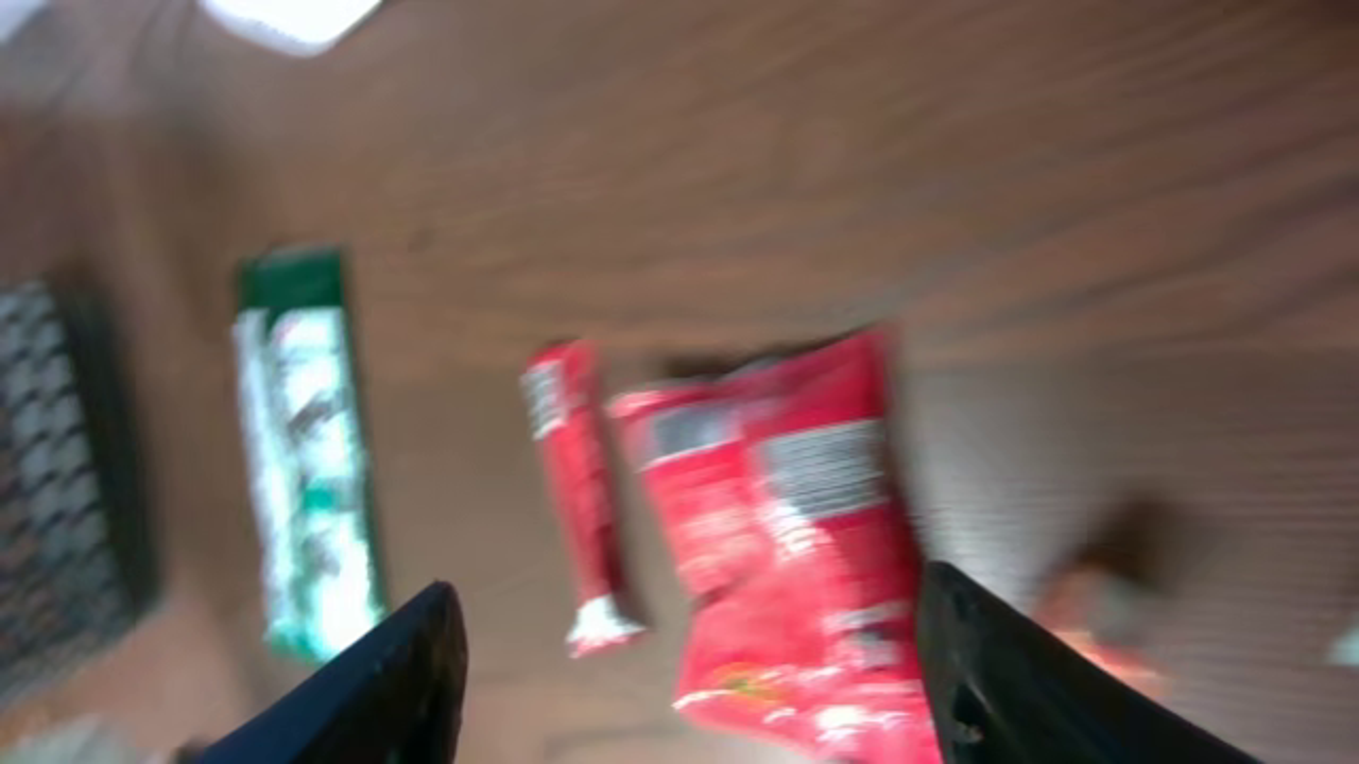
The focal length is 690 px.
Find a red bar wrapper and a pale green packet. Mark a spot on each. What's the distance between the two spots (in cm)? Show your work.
Red bar wrapper: pixel (559, 378), depth ≈ 33.7 cm
Pale green packet: pixel (294, 370), depth ≈ 45.8 cm
Difference in the image plane ≈ 19.8 cm
Depth difference = 45.8 - 33.7 = 12.1 cm
Total distance = sqrt(difference in the image plane^2 + depth difference^2) = sqrt(19.8^2 + 12.1^2) = 23.2 cm
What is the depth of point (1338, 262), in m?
0.184
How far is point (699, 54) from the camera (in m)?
0.278
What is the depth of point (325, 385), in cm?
44.4
